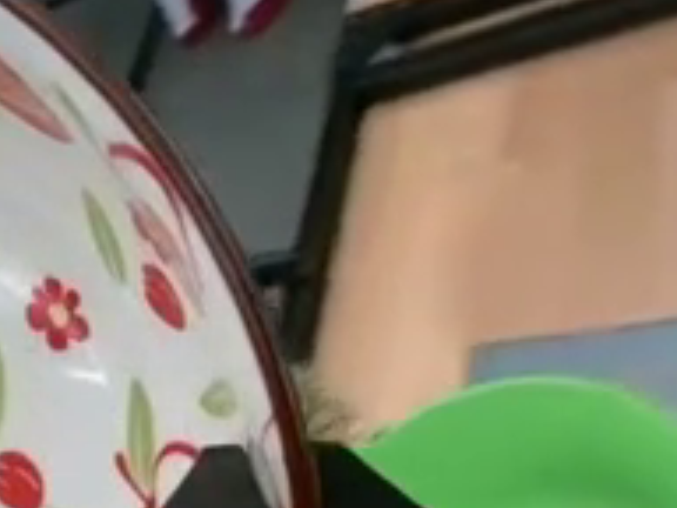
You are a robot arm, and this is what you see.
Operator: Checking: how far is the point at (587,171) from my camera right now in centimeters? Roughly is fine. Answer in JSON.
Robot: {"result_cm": 66}
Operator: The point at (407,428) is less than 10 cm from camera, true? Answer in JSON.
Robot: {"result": false}
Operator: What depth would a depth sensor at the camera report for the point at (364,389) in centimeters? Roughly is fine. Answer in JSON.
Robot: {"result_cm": 64}
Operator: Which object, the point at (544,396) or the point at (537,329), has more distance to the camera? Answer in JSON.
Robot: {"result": "point at (537,329)"}
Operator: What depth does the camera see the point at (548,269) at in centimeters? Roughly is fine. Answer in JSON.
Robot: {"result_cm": 63}
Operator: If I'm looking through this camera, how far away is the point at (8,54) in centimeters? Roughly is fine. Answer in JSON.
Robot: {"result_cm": 12}
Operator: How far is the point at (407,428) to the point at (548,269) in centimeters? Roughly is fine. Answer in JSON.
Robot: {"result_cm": 32}
